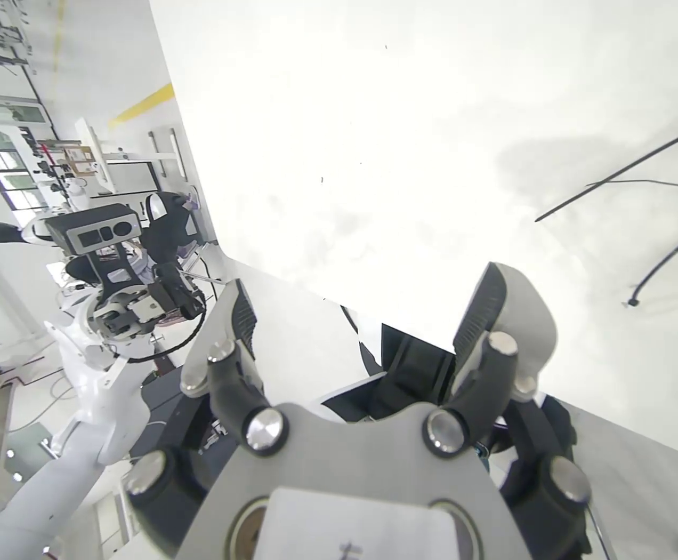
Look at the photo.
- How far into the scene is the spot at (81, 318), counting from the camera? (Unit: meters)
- It's about 0.332 m away.
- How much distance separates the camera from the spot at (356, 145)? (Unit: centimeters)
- The depth is 27.6 cm.
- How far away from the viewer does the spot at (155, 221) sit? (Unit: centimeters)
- The depth is 232.8 cm.
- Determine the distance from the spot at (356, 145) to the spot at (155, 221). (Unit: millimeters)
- It comes to 2699 mm.
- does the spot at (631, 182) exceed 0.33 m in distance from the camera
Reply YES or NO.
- NO
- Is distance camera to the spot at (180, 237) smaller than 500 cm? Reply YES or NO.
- YES
